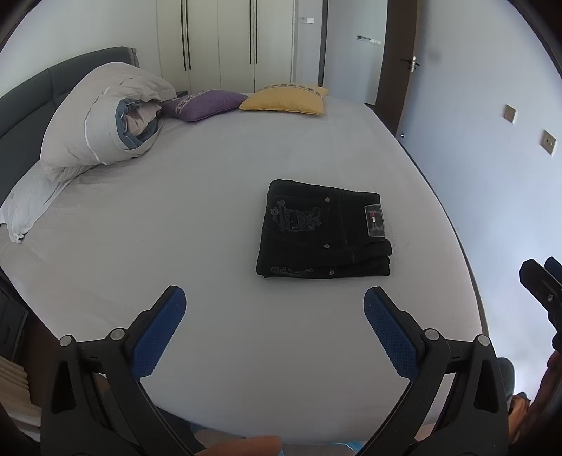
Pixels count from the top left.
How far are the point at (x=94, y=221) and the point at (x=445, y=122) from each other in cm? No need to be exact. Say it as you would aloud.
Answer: two hundred nineteen centimetres
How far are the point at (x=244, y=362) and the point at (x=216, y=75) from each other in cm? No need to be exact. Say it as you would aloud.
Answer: two hundred thirty-one centimetres
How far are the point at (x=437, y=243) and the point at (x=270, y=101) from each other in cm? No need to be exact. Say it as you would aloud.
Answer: eighty-one centimetres
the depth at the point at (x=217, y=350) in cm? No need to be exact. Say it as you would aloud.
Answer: twenty-two centimetres
